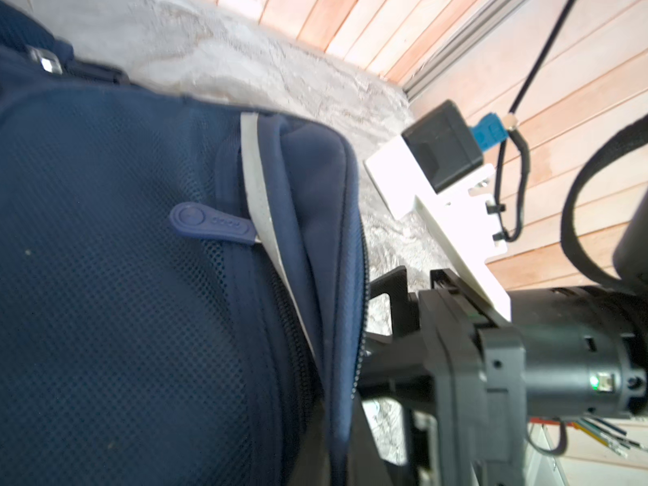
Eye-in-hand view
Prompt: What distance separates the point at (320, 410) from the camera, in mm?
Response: 80 mm

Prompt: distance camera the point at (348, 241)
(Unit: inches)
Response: 3.6 in

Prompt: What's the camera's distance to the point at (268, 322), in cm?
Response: 11.5 cm

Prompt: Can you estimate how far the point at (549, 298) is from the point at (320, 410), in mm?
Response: 122 mm

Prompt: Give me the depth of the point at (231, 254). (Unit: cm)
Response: 12.1 cm

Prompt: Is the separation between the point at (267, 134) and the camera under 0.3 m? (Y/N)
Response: Y

